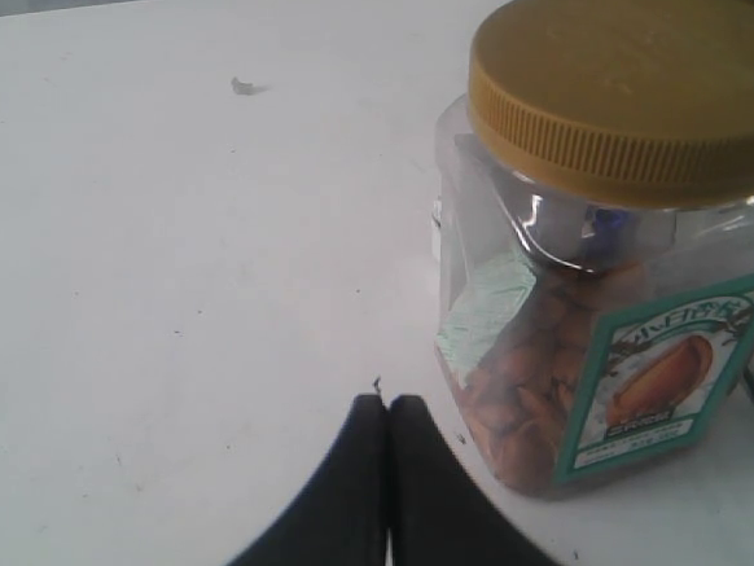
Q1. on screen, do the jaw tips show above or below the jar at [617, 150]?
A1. below

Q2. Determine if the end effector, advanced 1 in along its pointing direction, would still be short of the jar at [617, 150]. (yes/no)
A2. yes

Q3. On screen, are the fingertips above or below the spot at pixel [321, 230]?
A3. below

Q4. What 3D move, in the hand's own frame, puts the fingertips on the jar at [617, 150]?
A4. 5 cm right, then 5 cm up, then 4 cm forward

